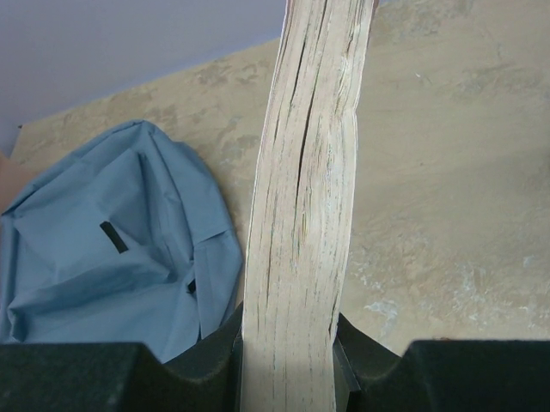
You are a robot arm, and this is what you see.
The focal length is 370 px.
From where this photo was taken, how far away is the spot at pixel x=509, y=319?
About 12.1 in from the camera.
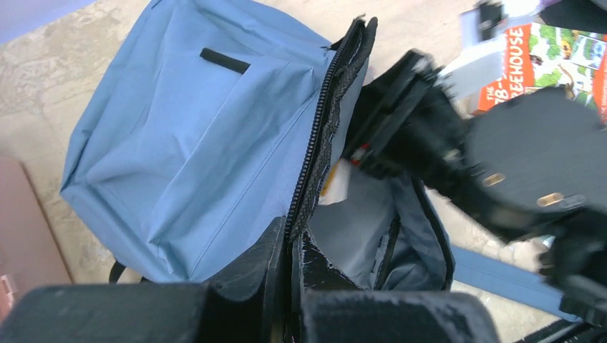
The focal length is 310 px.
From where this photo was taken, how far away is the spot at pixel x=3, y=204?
About 14.5 in from the camera.
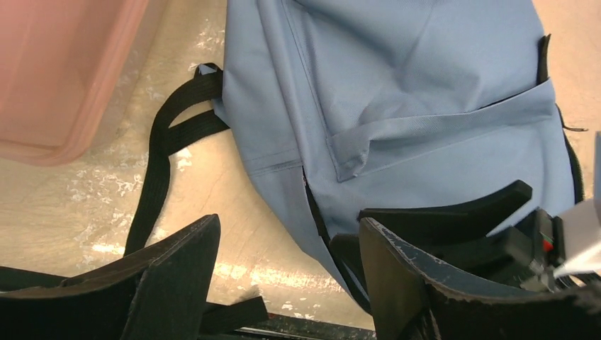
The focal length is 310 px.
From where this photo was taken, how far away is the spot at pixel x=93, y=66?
About 7.4 in from the camera.
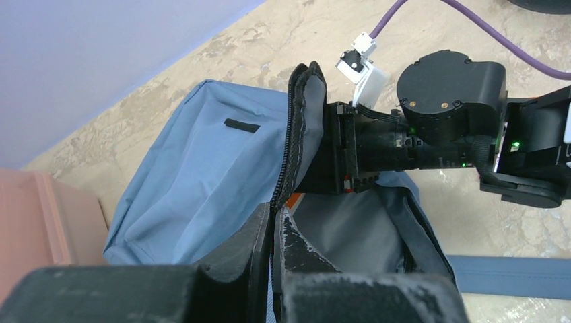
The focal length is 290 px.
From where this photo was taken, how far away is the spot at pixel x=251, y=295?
About 2.4 in from the camera.
